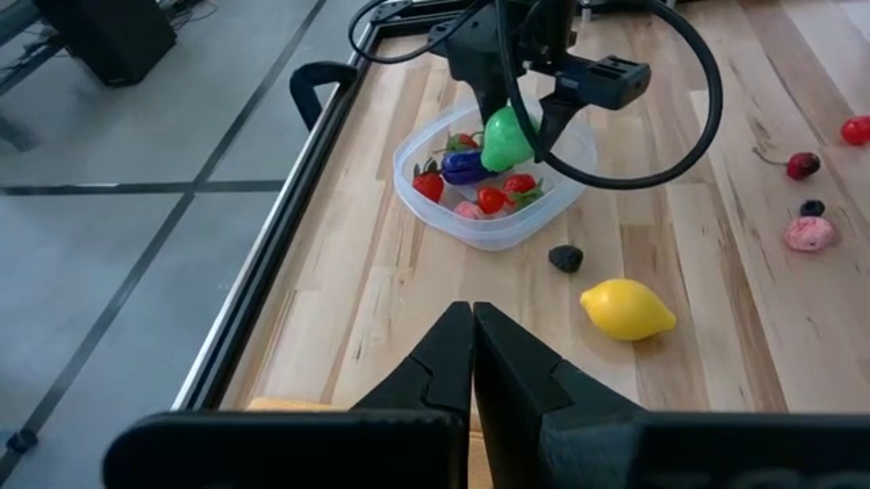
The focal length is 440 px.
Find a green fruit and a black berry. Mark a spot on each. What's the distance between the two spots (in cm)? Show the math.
Green fruit: at (507, 136), depth ≈ 38.9 cm
Black berry: at (567, 256), depth ≈ 36.9 cm
Gap in the image plane ≈ 11.5 cm
Depth gap = 38.9 - 36.9 = 2.0 cm
Distance = √(gap in the image plane² + depth gap²) = √(11.5² + 2.0²) = 11.7 cm
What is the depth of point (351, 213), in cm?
47.7
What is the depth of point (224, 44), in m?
3.35
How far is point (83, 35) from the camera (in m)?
2.96
